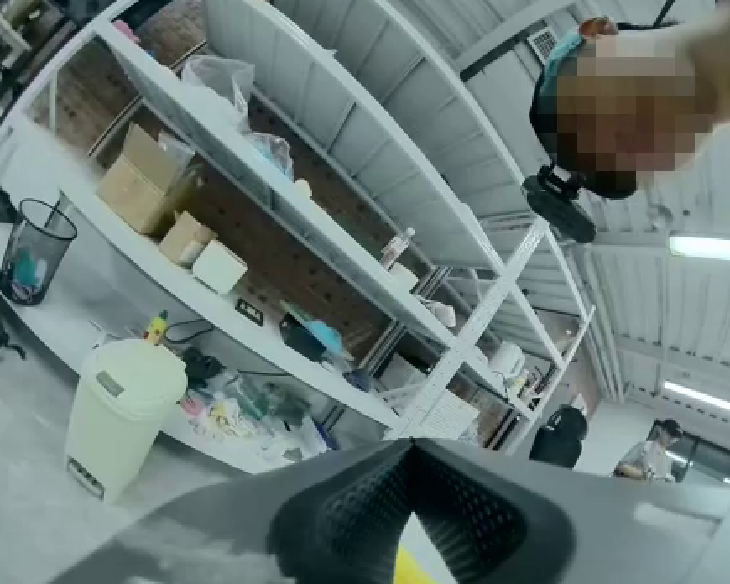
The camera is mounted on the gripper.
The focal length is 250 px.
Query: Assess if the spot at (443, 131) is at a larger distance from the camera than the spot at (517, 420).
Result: No
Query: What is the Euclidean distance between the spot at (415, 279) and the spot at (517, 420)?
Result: 64.2 inches
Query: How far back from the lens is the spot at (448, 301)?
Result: 66.7 inches
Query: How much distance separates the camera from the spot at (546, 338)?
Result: 48.8 inches
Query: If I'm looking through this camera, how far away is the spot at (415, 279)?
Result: 36.3 inches
